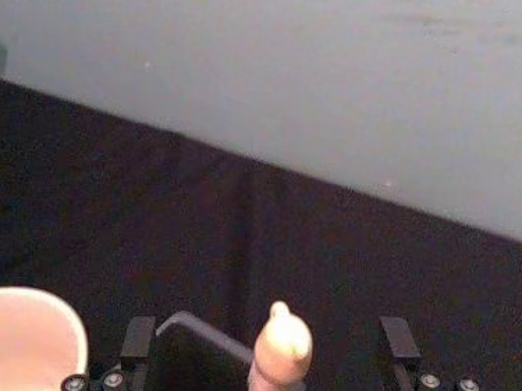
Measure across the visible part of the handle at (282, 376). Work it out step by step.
Real size ≈ 1.7 cm
Edges: (249, 370), (303, 381)
Apparent size = √((303 − 249)² + (381 − 370)²) = 55 px
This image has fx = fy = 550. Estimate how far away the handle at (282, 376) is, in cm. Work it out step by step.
Distance = focal length × real size ÷ apparent size = 550 × 1.7 ÷ 55 = 17.0 cm
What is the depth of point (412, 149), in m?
0.444
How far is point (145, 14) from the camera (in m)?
0.564
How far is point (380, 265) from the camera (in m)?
0.413
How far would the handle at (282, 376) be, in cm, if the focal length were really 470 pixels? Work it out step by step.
Distance = focal length × real size ÷ apparent size = 470 × 1.7 ÷ 55 = 14.5 cm
